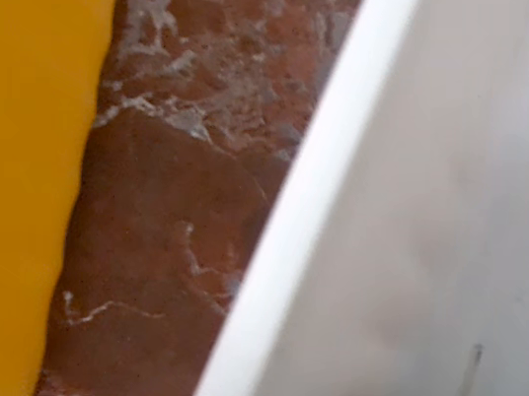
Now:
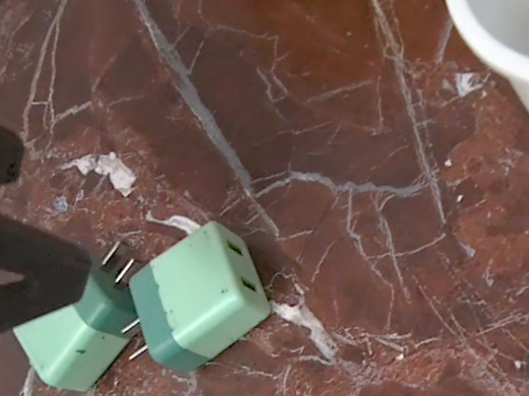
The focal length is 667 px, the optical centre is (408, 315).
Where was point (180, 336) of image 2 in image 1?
out of view
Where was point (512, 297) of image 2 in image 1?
out of view
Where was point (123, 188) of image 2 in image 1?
out of view
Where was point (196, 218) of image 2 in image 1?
out of view
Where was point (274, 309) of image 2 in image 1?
out of view
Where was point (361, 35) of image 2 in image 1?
out of view
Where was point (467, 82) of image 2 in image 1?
out of view
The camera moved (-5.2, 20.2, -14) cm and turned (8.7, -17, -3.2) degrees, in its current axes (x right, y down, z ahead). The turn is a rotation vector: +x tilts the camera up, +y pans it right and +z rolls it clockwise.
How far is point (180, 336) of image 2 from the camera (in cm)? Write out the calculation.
In image 1: out of view, so can't triangulate
Estimated depth ≈ 26.0 cm
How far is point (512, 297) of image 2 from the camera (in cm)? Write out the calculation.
In image 1: out of view, so can't triangulate
Estimated depth ≈ 24.1 cm
